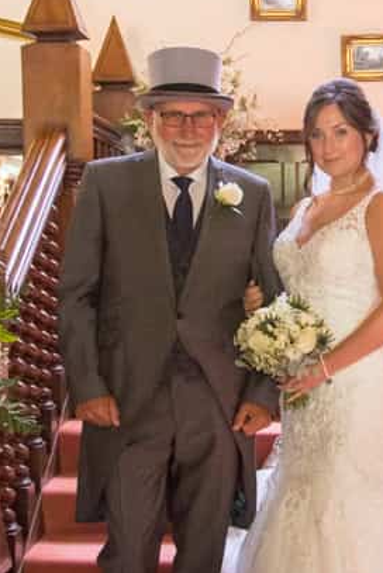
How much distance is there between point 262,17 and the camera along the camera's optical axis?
7349 mm

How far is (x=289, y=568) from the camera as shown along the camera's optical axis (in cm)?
323

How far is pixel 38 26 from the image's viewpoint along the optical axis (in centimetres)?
447

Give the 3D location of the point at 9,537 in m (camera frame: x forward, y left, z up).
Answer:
(3.68, 0.58, -0.79)

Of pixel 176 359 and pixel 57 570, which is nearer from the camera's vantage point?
pixel 176 359

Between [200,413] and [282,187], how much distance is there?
167 inches

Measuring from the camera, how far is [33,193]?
4.12m

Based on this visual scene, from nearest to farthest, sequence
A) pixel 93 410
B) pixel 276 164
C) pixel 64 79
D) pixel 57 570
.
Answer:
pixel 93 410 → pixel 57 570 → pixel 64 79 → pixel 276 164

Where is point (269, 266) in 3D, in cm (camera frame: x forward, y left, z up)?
(326, -23, 6)

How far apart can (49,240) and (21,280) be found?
0.52 m

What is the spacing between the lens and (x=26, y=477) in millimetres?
3911

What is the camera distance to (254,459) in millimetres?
3334

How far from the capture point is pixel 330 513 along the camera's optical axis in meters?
3.24

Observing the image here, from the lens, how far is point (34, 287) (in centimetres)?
412

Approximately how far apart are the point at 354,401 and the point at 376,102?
14.5ft

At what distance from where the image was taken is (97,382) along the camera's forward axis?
10.3 feet

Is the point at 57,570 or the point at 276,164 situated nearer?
the point at 57,570

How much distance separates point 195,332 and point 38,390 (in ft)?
3.78

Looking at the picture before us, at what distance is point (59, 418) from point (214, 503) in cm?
125

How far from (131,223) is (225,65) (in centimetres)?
426

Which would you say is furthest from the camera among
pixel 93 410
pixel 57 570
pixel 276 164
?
pixel 276 164

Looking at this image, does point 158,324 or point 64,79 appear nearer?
point 158,324

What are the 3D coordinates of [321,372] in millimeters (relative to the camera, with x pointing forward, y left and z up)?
(3217, -372, -244)
